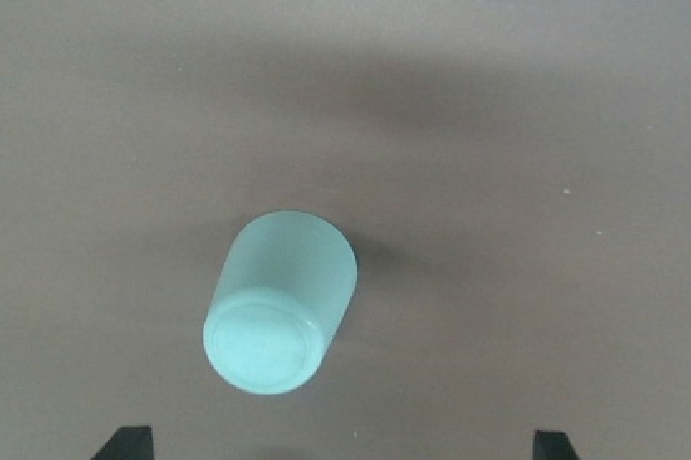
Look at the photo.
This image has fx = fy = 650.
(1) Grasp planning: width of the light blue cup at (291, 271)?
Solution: The light blue cup at (291, 271): about 6.2 centimetres.
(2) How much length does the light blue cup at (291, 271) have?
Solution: Estimated 10.0 centimetres.
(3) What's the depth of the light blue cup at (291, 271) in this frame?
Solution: About 30.9 centimetres from the camera.
